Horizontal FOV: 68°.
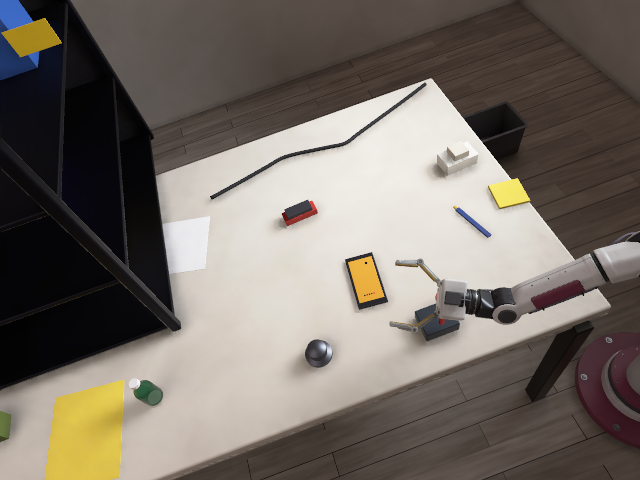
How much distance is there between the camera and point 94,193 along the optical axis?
1.567 m

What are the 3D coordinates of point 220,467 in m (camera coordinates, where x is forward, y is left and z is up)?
(2.099, 0.442, -1.011)

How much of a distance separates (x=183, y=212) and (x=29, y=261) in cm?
62.1

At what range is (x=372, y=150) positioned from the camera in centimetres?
195.2

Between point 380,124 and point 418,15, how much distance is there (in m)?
1.937

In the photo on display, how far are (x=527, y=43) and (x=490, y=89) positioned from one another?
55.2cm

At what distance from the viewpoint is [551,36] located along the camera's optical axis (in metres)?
3.357

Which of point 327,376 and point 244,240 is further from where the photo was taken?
point 244,240

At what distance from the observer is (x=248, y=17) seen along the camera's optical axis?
3.135m

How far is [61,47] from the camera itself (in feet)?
4.950

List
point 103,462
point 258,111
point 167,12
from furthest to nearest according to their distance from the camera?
1. point 258,111
2. point 167,12
3. point 103,462

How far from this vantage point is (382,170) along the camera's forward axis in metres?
1.880

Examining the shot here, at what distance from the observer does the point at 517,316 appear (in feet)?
3.735

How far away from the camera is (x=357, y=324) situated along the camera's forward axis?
152.5 cm

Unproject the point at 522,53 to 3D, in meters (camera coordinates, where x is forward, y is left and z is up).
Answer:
(3.309, -1.419, 1.307)

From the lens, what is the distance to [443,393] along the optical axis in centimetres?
211.0

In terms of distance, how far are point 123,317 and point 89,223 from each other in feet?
1.195

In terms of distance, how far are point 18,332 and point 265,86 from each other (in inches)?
97.98

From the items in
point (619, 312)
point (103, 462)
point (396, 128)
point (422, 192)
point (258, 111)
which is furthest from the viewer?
point (258, 111)

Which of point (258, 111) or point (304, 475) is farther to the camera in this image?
point (258, 111)

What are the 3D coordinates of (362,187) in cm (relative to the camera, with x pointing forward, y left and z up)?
(184.8, -16.6, 20.6)

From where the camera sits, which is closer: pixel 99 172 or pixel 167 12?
pixel 99 172

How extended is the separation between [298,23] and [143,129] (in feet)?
5.295
